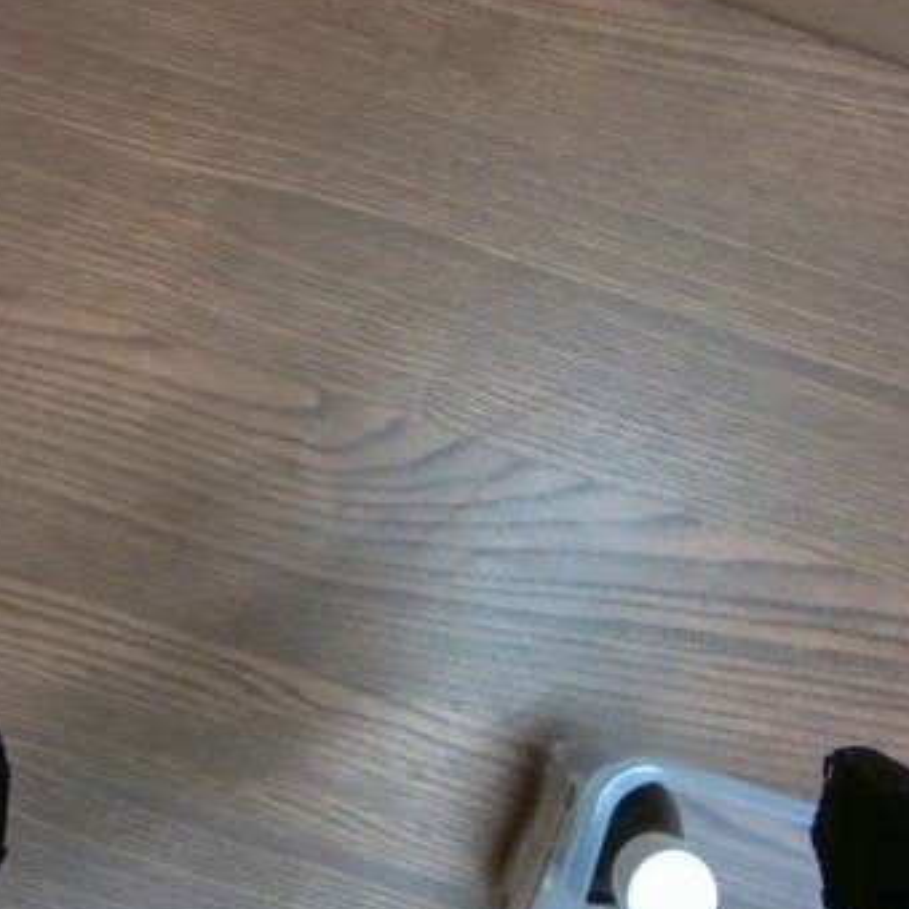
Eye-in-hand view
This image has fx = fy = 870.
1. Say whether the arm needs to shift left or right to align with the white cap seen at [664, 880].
With the gripper as reference, the white cap seen at [664, 880] sits to the right.
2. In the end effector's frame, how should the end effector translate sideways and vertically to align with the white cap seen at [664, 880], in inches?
The alignment correction needed for the white cap seen at [664, 880] in the gripper's frame is 3.2 inches right and 6.7 inches down.
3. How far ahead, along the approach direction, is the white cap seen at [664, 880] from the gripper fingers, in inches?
The approach-axis offset between the TCP and the white cap seen at [664, 880] is 4.8 inches.
